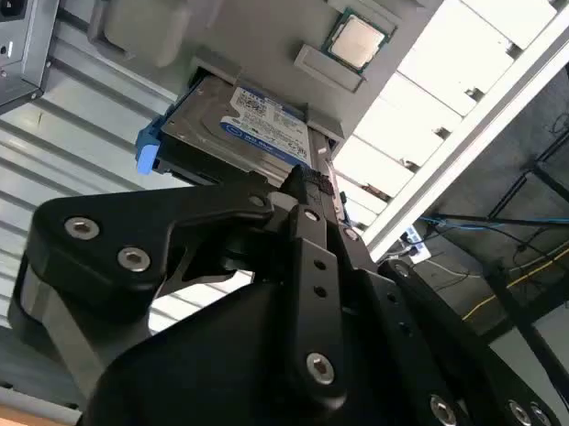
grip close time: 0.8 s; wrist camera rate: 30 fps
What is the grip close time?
0.8 s
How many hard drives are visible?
There is one hard drive.
Say which is more distant from the camera: point (445, 53) or the disk located at (257, 131).
point (445, 53)
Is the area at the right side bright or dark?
The floor area at the right is mostly dark, next to brightly lit white slats.
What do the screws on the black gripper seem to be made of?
They seem to be made of metal.
